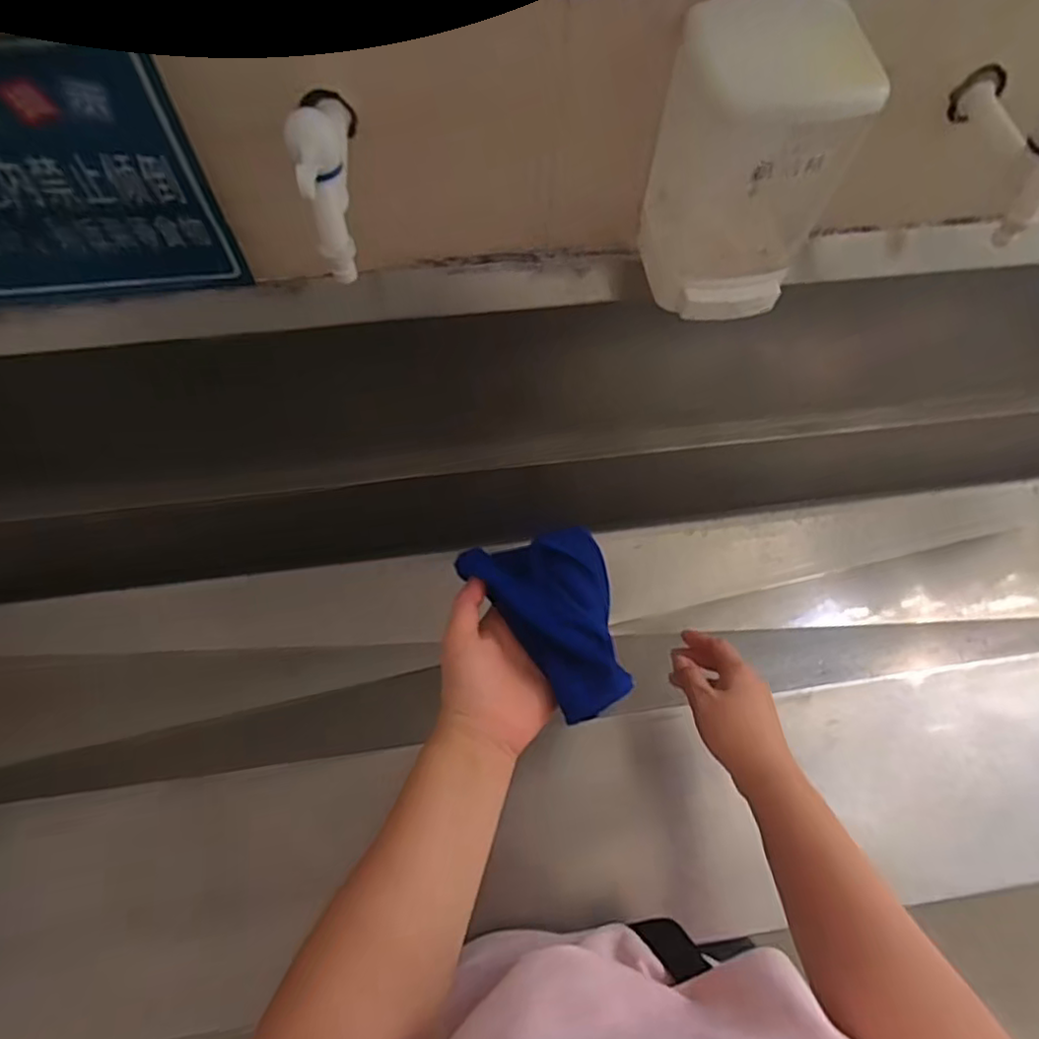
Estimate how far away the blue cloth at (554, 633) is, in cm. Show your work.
Edges: (471, 548), (596, 718)
Actual size ≈ 15.7 cm
Size in pixels = √((596 - 471)² + (718 - 548)²) = 211 px
Focal length ≈ 630 px
Distance = focal length × actual size / size in pixels = 630 × 15.7 / 211 = 46.9 cm
